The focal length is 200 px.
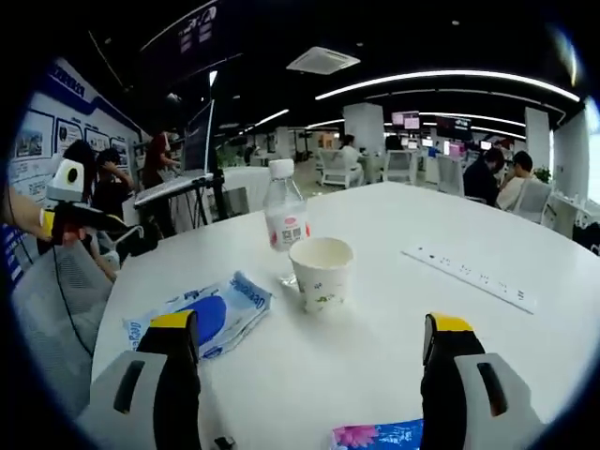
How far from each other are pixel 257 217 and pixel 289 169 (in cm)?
37.4

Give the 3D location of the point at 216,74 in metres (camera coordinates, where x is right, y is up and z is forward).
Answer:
(-1.729, 2.880, 2.539)

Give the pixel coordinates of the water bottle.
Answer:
(285, 222)

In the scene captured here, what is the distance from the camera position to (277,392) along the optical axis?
135 millimetres

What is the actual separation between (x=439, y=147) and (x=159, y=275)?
236.72 inches

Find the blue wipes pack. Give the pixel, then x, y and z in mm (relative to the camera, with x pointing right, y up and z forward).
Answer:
(200,317), at (-141, -115, 209)

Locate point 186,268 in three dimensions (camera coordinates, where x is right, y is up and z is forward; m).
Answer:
(-0.247, -0.081, 0.337)

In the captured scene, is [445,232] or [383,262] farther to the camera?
[445,232]

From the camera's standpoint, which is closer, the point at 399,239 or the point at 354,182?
the point at 399,239

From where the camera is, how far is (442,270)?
275mm

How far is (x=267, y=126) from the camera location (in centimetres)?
479.5

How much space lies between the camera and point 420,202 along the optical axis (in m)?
0.62

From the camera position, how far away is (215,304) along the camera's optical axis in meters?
0.23

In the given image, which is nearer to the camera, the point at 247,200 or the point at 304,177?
the point at 247,200

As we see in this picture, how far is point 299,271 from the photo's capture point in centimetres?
20.3

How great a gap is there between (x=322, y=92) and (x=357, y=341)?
18.592 ft

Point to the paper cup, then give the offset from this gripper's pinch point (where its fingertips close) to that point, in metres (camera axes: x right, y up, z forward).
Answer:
[322,270], offset (0.002, 0.015, 0.059)

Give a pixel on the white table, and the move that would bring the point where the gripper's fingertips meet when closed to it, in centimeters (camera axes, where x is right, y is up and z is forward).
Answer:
(396,319), offset (9.5, -5.5, 7.8)

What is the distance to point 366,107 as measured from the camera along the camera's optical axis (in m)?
4.55

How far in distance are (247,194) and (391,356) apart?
198.6cm

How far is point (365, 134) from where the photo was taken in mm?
4814
